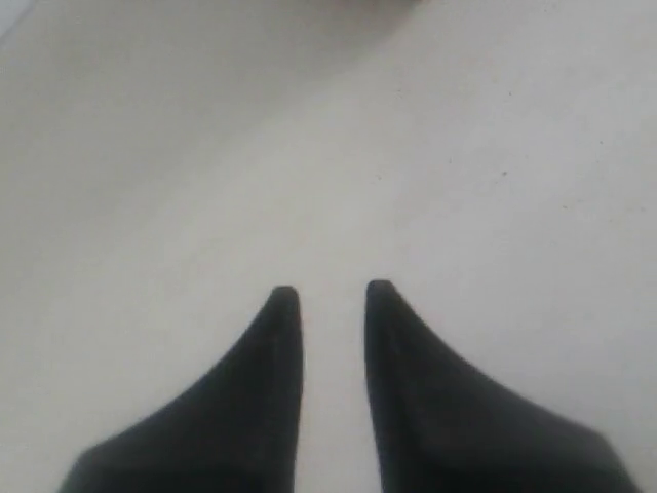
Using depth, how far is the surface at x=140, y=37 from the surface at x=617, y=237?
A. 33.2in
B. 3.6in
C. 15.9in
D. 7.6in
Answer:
C
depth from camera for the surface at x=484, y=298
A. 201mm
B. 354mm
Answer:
B
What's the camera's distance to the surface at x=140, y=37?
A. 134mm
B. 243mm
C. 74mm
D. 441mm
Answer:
D
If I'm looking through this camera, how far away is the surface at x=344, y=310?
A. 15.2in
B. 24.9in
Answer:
A
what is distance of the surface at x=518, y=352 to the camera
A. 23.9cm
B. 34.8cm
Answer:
B
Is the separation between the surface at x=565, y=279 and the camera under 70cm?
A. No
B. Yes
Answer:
B
